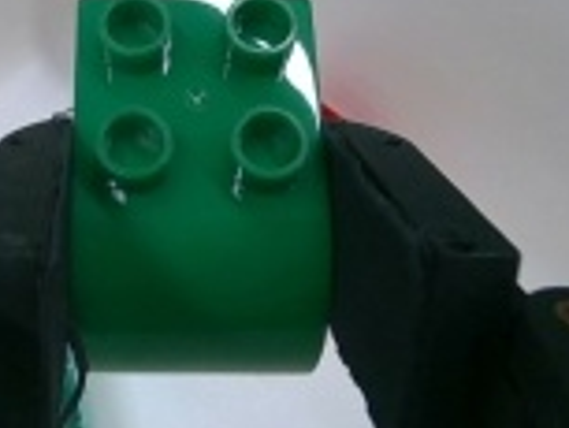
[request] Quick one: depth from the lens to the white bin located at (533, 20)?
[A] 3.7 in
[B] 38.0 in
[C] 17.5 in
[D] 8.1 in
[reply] D
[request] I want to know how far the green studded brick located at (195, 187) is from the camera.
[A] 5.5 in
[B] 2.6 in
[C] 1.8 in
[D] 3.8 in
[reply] D
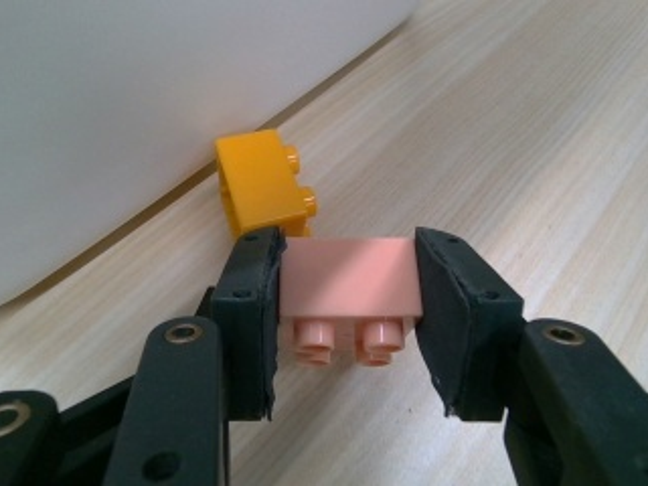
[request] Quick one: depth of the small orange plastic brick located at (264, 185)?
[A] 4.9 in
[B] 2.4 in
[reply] A
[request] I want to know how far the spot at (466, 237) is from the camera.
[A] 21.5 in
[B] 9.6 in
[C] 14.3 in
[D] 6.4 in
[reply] D
